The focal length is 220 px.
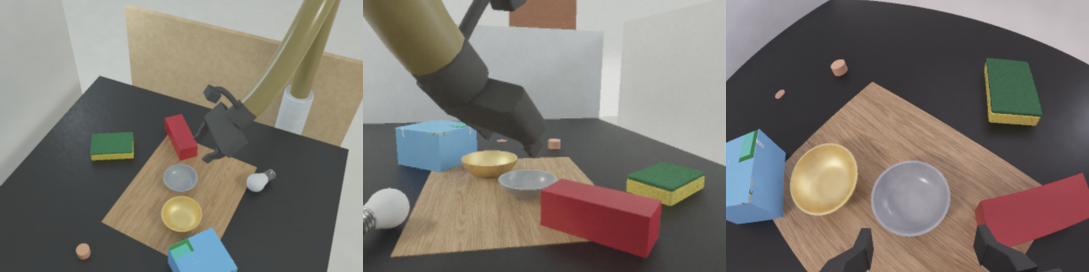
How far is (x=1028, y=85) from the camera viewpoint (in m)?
0.281

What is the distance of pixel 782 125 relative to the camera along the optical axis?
13.66 inches

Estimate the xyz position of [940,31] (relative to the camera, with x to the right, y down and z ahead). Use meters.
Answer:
(0.071, -0.223, 0.427)

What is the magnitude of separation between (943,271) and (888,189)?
11.2 cm

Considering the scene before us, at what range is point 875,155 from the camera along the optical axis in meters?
0.286

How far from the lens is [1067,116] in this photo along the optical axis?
0.897ft

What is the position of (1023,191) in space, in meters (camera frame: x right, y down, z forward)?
(0.113, 0.055, 0.188)

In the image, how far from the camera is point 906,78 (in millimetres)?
359

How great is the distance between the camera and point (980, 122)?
0.292 m

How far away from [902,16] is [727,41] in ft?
1.716

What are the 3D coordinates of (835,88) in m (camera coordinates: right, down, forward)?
(-0.130, -0.086, 0.373)

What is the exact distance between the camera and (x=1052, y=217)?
0.551 ft

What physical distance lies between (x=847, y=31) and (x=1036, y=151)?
0.486 meters

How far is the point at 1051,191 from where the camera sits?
181 millimetres

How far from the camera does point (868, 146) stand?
295 millimetres
